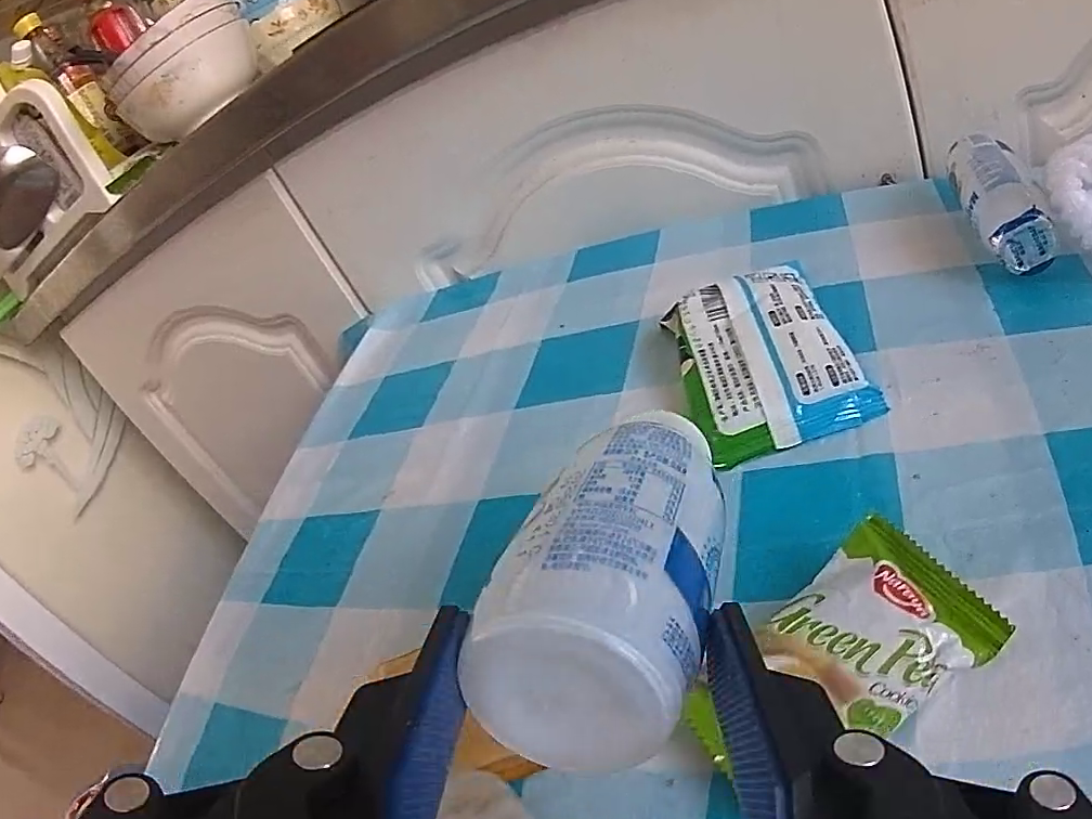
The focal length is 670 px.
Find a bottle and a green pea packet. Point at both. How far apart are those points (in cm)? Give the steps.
Bottle: pixel (590, 616), depth ≈ 10.1 cm
Green pea packet: pixel (885, 621), depth ≈ 15.5 cm
Gap across the image ≈ 7.6 cm
Depth gap = 15.5 - 10.1 = 5.4 cm
Straight-line distance = sqrt(gap across the image^2 + depth gap^2) = sqrt(7.6^2 + 5.4^2) = 9.3 cm
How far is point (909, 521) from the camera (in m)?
0.197
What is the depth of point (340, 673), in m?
0.242
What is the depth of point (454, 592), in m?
0.252
